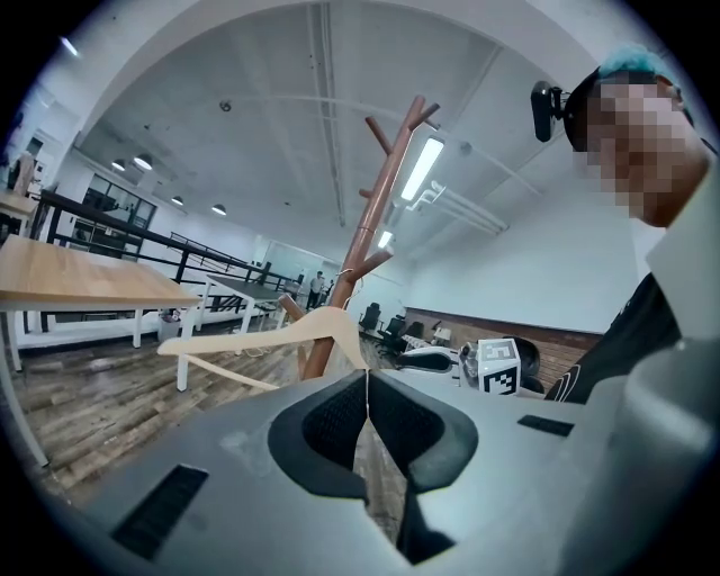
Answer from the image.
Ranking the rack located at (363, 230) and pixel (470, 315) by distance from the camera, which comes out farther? pixel (470, 315)
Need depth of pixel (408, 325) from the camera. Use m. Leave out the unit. 4.731
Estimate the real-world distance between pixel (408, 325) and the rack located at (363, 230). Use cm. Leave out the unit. 480.5
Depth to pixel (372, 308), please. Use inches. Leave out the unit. 211.8
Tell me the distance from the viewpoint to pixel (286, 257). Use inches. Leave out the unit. 211.7
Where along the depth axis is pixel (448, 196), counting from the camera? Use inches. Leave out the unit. 77.4
